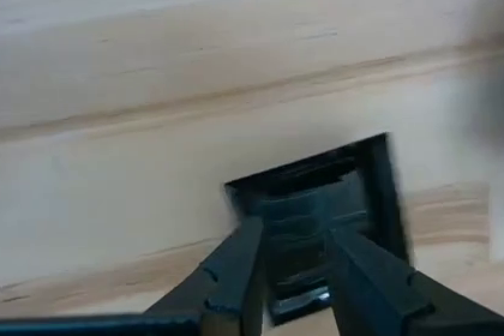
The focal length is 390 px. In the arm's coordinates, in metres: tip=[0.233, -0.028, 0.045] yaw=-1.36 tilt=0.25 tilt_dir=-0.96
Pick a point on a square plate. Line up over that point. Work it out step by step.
Square plate: pixel (323, 216)
Where the gripper would land: (266, 192)
Gap right in the picture ≈ 0.022 m
Gap up in the picture ≈ -0.011 m
Picture right, in the arm's axes = (cos(yaw), sin(yaw)) = (cos(-1.36), sin(-1.36)) = (0.209, -0.978)
Picture up, in the arm's axes = (-sin(yaw), cos(yaw)) = (0.978, 0.209)
Move = gap right × picture right + gap up × picture up = 0.022 × (0.209, -0.978) + (-0.011) × (0.978, 0.209) = (-0.006, -0.024) m
Target = tip + move = (0.233, -0.028) + (-0.006, -0.024) = (0.227, -0.052) m
Distance to move = √((-0.006)² + (-0.024)²) = 0.025 m
Lined up before the move (within 0.02 m)? 0.025 ≥ 0.02, so no
